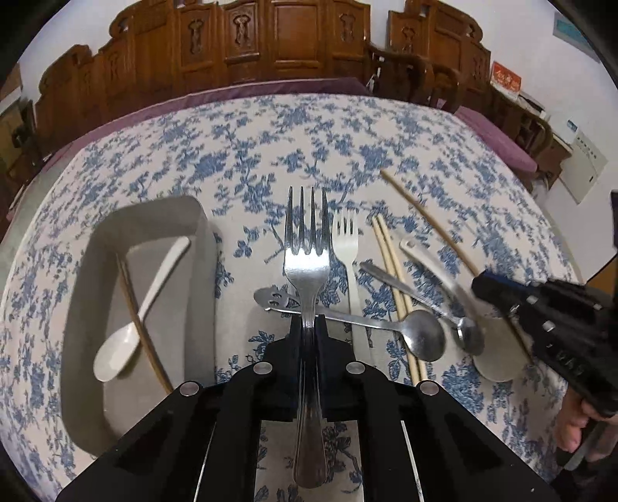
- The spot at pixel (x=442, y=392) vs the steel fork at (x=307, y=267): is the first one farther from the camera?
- no
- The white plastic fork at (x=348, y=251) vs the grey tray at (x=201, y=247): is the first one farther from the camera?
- yes
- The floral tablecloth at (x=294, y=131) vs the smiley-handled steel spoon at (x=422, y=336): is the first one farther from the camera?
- yes
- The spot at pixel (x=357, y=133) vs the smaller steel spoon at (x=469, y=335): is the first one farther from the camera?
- yes
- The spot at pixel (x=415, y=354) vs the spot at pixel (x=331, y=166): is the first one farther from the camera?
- no
